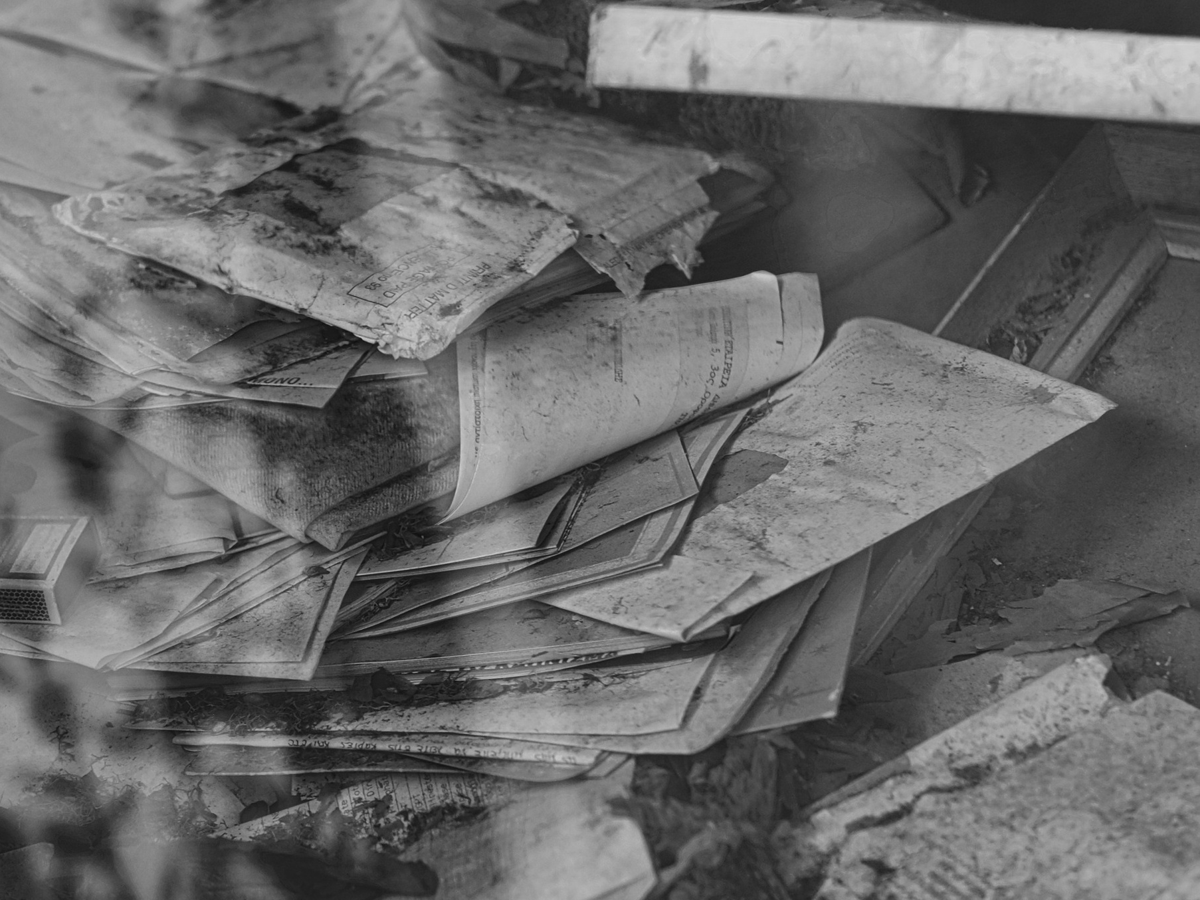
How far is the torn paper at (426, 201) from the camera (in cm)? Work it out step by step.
Opposite edges: (61, 218), (714, 159)
True size ≈ 19.9 cm
Size in the image = √((714 − 61)² + (218 − 159)²) = 656 px
Focal length ≈ 3760 px
Depth = focal length × true size ÷ size in the image = 3760 × 19.9 ÷ 656 = 114.1 cm
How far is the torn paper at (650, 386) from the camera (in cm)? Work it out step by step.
Opposite edges: (459, 427), (817, 283)
True size ≈ 11.0 cm
Size in the image = √((817 − 459)² + (427 − 283)²) = 386 px
Depth = focal length × true size ÷ size in the image = 3760 × 11.0 ÷ 386 = 107.2 cm
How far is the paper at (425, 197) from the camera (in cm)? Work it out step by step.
Opposite edges: (62, 218), (712, 159)
True size ≈ 19.8 cm
Size in the image = √((712 − 62)² + (218 − 159)²) = 653 px
Depth = focal length × true size ÷ size in the image = 3760 × 19.8 ÷ 653 = 114.0 cm
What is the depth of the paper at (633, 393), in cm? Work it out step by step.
Opposite edges: (460, 431), (818, 283)
True size ≈ 11.1 cm
Size in the image = √((818 − 460)² + (431 − 283)²) = 387 px
Depth = focal length × true size ÷ size in the image = 3760 × 11.1 ÷ 387 = 107.8 cm
